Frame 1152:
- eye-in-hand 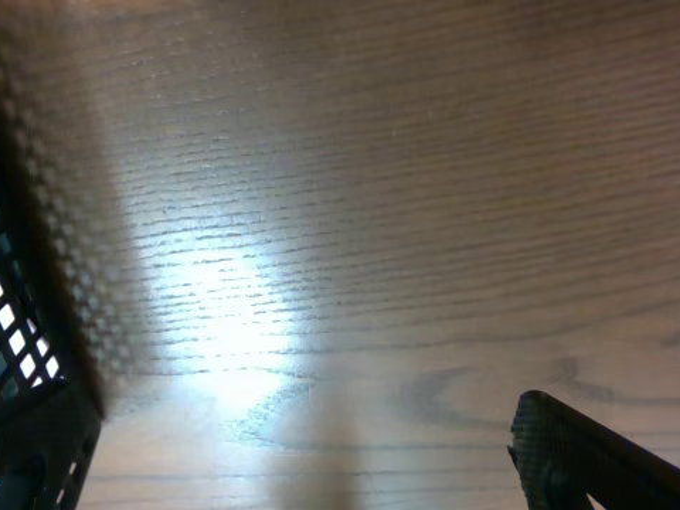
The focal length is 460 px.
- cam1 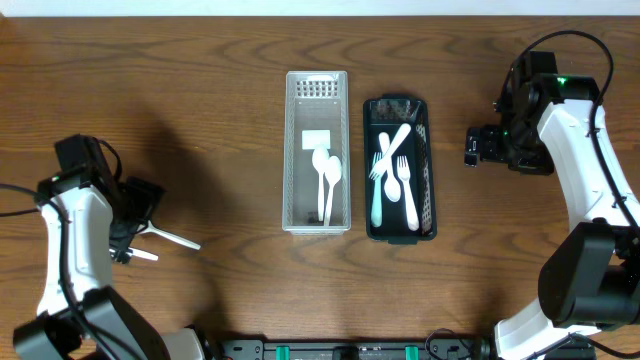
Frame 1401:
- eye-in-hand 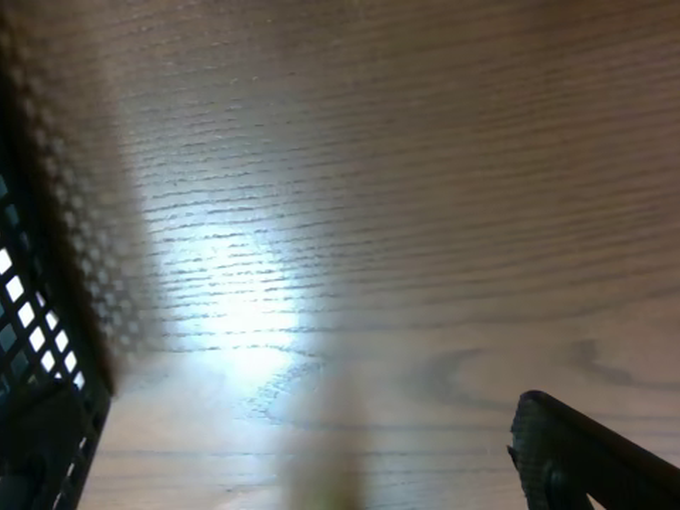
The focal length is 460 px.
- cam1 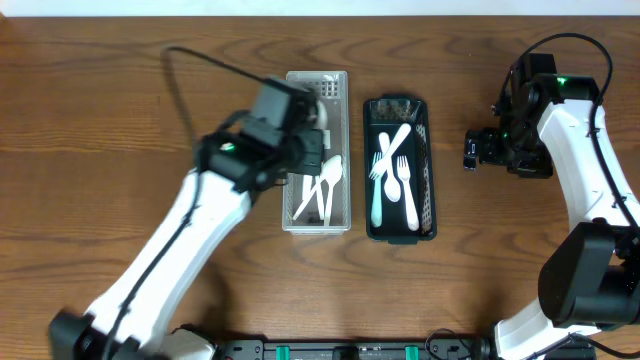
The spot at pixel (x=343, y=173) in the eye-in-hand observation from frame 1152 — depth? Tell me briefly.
About 19.5 cm.
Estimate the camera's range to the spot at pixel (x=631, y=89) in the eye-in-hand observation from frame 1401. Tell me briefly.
18.6 cm or so.
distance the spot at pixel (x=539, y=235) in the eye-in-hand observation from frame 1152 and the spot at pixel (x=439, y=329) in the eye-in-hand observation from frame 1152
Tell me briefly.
About 6.3 cm.
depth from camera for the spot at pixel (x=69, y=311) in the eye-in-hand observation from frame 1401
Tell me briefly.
Approximately 20.6 cm.
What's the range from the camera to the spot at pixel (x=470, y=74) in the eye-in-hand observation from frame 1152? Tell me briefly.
Looks like 18.3 cm.
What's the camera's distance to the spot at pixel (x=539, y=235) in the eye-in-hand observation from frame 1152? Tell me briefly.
Approximately 21.5 cm.
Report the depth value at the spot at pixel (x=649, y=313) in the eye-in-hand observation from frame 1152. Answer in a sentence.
It's about 23.7 cm away.
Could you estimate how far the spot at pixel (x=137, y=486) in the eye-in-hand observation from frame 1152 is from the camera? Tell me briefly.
About 26.6 cm from the camera.
